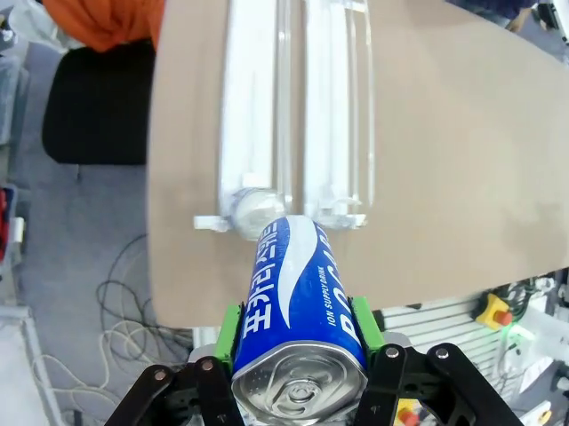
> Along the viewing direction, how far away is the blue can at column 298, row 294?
Roughly 0.116 m.
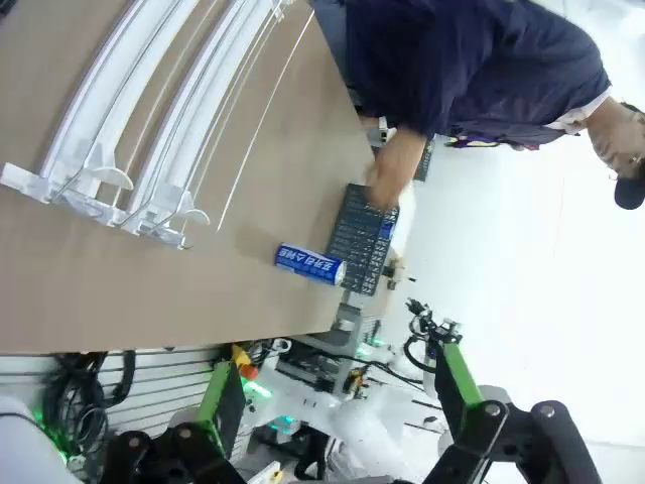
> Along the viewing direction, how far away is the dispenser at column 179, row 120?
Roughly 0.372 m.
